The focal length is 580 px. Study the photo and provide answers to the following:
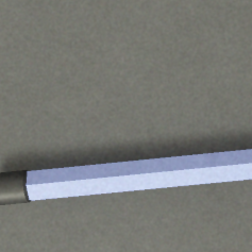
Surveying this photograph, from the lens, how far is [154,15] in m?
0.17

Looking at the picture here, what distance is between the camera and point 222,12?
17.2 cm

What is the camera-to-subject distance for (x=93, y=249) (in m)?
0.20

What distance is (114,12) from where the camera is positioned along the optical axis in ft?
0.57
